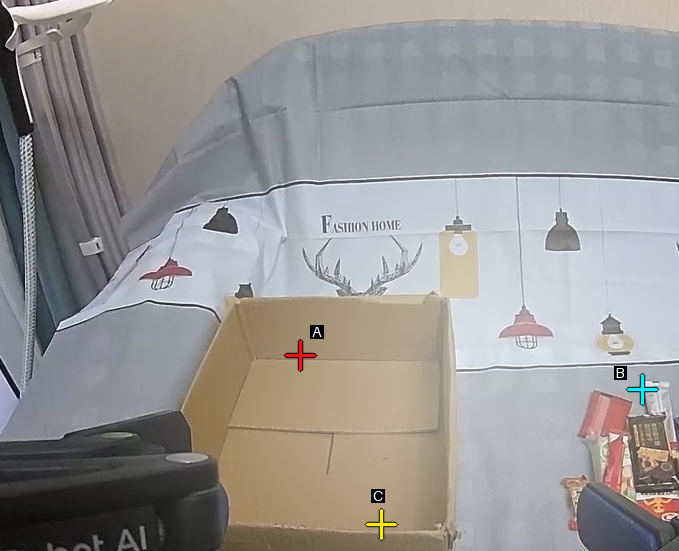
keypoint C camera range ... 51.1 centimeters
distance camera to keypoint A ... 74.0 centimeters
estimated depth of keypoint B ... 63.3 centimeters
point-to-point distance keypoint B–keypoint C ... 40.5 centimeters
